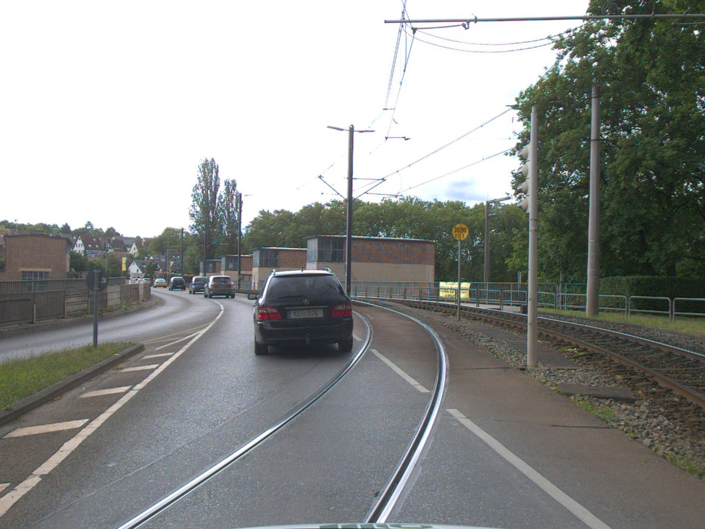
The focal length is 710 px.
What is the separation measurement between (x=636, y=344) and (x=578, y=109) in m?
19.1

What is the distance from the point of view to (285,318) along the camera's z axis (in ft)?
36.8

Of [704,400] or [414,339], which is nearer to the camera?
[704,400]

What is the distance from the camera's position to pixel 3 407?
7.62 metres

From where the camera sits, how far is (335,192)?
132 feet

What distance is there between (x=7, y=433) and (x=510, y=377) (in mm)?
6464

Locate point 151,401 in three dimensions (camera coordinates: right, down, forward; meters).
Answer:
(-2.48, 1.62, 8.77)

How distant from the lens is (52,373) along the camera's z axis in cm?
1043

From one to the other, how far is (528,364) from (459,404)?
449cm

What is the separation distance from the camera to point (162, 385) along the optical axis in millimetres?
10189

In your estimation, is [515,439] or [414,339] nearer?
[515,439]

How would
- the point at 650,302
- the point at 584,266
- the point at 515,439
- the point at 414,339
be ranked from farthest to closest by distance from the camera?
the point at 584,266
the point at 650,302
the point at 414,339
the point at 515,439

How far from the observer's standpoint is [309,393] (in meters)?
9.10

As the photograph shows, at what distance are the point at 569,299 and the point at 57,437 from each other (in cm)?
2982

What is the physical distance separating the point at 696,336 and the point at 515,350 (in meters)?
5.28

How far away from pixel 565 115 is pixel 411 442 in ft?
94.3

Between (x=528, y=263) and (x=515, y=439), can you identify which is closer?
(x=515, y=439)

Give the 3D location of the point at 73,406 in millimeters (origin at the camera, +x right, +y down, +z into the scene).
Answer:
(-3401, 1653, 8627)

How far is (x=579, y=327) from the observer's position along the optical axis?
68.8 feet

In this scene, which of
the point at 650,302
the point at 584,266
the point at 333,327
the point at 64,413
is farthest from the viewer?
the point at 584,266

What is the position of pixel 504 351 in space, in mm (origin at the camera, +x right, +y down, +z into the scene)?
(3067, 1676, 14469)

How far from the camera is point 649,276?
30.3 metres

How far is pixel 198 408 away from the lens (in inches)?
320
